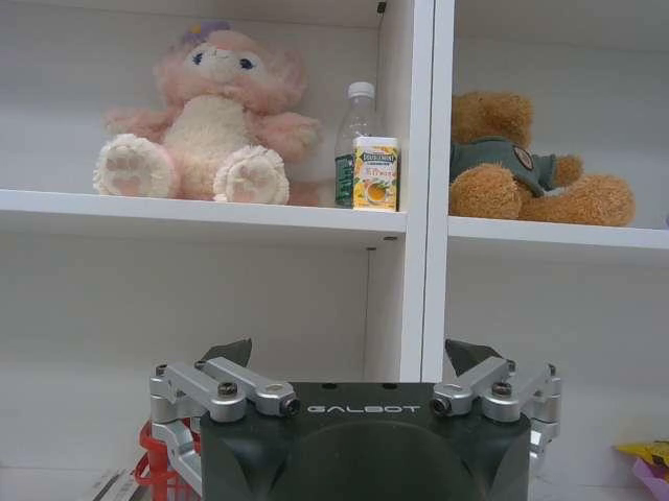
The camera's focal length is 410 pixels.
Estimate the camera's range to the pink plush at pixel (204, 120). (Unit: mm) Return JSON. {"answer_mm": 470}
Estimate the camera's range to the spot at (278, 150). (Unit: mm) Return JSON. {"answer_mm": 491}
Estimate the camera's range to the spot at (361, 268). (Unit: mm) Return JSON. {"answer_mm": 602}
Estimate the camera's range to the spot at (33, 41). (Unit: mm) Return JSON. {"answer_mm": 597}
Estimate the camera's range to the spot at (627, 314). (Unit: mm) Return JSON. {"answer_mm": 619}
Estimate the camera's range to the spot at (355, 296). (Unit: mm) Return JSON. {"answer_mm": 599}
